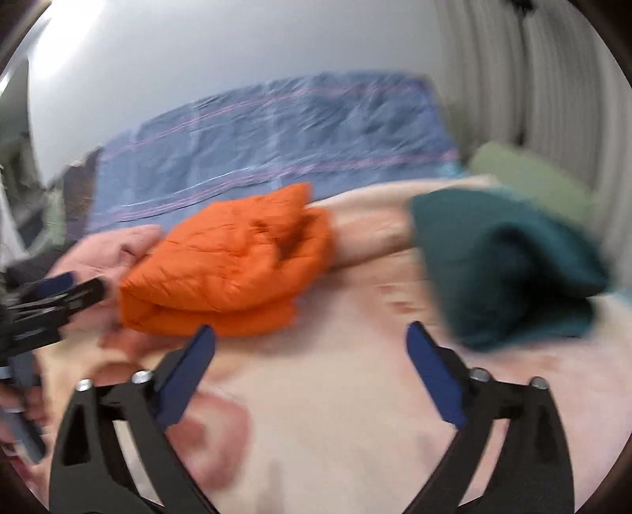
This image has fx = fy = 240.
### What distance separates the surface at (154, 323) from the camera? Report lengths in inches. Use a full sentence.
The surface at (154, 323) appears at a camera distance of 8.6 inches.

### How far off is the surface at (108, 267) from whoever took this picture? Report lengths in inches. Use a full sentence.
The z-distance from the camera to the surface at (108, 267) is 10.5 inches.

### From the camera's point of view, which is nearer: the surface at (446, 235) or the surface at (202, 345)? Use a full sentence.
Looking at the surface at (446, 235) and the surface at (202, 345), what sits nearer the lens is the surface at (202, 345).

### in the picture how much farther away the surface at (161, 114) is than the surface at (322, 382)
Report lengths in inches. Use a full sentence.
In this image, the surface at (161, 114) is behind the surface at (322, 382) by roughly 23.1 inches.

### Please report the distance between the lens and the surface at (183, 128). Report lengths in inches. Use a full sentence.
Along the camera's viewing axis, the surface at (183, 128) is 30.4 inches out.

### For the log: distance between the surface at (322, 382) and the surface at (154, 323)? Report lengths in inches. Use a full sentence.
In the real scene, the surface at (322, 382) and the surface at (154, 323) are separated by 7.4 inches, point to point.

